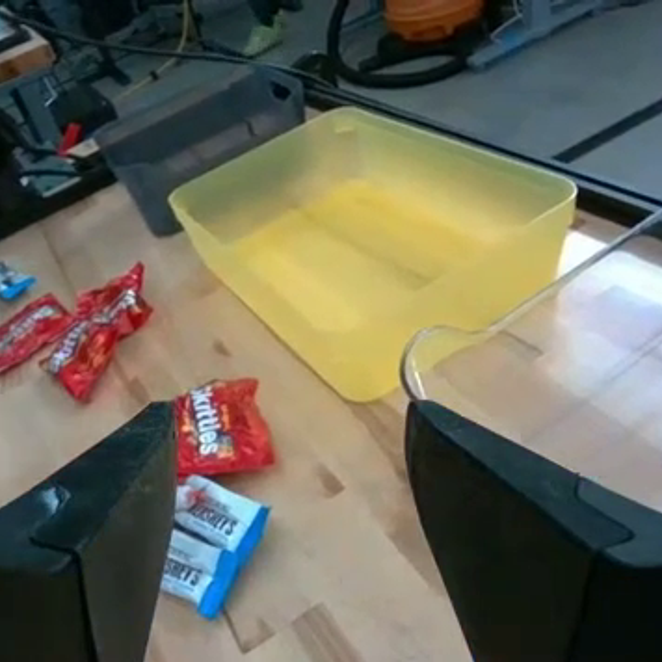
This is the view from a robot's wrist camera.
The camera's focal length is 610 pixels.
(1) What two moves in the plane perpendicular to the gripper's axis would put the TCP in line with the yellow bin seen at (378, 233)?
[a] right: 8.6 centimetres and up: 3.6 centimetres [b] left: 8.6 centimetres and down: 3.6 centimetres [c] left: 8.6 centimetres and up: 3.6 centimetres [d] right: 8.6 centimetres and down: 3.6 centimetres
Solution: [d]
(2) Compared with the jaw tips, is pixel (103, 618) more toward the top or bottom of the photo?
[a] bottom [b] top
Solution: [a]
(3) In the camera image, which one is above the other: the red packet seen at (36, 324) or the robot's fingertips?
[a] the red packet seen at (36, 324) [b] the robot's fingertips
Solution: [a]
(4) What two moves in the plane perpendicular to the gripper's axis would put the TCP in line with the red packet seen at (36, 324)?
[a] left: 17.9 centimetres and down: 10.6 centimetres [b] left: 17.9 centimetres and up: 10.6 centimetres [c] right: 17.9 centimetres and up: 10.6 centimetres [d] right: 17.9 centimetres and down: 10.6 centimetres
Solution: [a]
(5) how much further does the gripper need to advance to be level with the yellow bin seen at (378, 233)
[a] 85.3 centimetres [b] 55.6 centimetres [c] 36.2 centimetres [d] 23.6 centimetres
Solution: [c]
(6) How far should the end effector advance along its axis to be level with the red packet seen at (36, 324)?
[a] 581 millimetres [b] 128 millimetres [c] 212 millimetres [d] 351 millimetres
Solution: [d]
